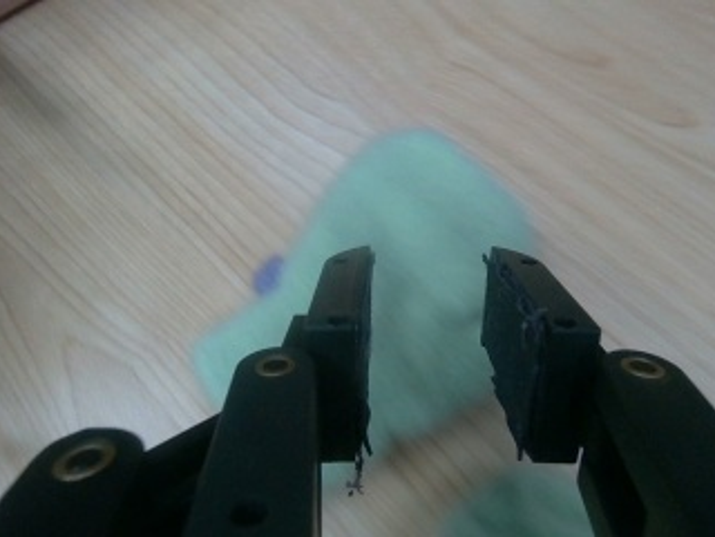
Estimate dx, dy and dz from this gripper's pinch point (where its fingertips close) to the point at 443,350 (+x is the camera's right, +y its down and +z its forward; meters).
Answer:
(0.009, 0.014, 0.020)

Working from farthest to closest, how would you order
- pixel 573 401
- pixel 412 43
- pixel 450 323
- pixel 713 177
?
pixel 412 43
pixel 713 177
pixel 450 323
pixel 573 401

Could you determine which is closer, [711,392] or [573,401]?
[573,401]

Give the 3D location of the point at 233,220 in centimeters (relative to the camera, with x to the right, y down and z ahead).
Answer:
(-4.4, -1.7, 17.7)

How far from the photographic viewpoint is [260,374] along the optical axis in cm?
7.0

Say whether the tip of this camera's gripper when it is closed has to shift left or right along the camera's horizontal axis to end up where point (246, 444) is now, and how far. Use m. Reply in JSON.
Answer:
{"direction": "left", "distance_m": 0.027}

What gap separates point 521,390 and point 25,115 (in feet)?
0.702

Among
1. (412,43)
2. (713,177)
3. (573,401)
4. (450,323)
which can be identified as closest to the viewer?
(573,401)

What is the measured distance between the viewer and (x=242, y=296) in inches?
6.54

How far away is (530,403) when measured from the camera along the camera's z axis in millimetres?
75

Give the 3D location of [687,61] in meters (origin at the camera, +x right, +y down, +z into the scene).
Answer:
(0.139, -0.087, 0.197)

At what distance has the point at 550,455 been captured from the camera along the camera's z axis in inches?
3.02

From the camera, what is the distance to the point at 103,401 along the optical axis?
0.155 m

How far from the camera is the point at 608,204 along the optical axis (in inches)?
6.82

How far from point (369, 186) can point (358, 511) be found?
97 millimetres

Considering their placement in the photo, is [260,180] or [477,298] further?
[260,180]

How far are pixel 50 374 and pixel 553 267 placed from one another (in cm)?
17.0

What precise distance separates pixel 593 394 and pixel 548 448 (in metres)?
0.012

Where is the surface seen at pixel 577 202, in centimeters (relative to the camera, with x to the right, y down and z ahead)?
(8.1, -2.4, 17.4)

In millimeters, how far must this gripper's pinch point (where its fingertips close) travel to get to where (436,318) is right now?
22

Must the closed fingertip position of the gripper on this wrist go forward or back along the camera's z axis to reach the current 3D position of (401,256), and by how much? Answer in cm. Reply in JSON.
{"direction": "forward", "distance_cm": 2.7}

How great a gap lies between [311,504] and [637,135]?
192mm

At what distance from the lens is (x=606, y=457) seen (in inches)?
2.57

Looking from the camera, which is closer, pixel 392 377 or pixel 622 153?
pixel 392 377

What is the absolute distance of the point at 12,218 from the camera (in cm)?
18.0

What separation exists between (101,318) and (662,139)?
0.215 m

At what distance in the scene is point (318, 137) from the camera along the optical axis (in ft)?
0.620
